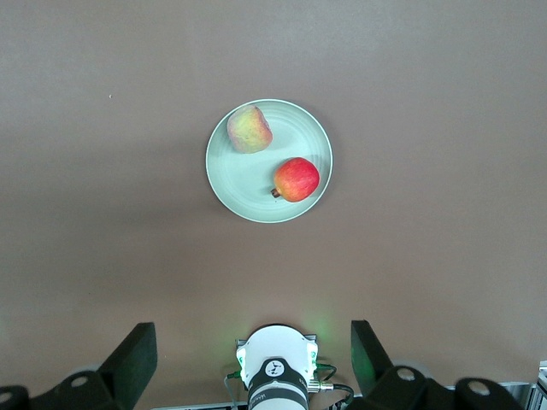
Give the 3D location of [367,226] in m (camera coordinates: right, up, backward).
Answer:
(0.184, -0.041, -0.660)

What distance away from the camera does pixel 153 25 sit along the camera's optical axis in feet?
1.726

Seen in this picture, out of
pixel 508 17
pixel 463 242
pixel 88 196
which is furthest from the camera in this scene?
pixel 463 242

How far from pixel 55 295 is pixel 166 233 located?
0.972ft

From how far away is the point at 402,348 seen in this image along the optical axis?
776 millimetres

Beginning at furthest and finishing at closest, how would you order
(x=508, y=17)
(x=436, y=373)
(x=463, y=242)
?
(x=436, y=373) → (x=463, y=242) → (x=508, y=17)

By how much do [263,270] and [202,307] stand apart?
0.546 ft

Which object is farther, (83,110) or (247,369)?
(247,369)

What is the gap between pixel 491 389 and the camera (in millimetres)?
93

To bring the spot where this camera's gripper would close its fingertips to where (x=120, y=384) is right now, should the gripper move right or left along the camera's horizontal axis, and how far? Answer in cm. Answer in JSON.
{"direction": "left", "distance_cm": 4.4}

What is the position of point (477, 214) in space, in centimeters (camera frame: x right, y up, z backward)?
(40.1, -1.7, -65.2)

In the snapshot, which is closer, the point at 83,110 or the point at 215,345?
the point at 83,110

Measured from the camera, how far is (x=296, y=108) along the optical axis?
1.836 feet

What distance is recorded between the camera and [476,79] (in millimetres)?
561

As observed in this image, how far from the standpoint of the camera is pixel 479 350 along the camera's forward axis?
2.564 feet

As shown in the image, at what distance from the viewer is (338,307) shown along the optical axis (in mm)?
731

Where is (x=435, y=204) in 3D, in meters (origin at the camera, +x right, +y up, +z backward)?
(0.312, 0.003, -0.644)

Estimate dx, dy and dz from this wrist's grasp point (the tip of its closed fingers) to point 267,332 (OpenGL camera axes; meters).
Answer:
(-0.008, -0.221, -0.569)

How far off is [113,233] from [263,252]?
0.996ft

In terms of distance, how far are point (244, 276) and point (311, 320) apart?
188 mm

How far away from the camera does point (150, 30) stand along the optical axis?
1.734ft

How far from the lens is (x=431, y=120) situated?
58.5 cm

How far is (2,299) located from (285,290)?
616 millimetres

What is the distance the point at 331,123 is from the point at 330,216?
18.0cm

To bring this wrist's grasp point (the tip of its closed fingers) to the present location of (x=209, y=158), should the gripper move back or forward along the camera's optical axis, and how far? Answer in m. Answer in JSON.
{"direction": "forward", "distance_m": 0.425}

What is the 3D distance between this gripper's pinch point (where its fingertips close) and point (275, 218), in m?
0.467

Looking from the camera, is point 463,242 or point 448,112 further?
point 463,242
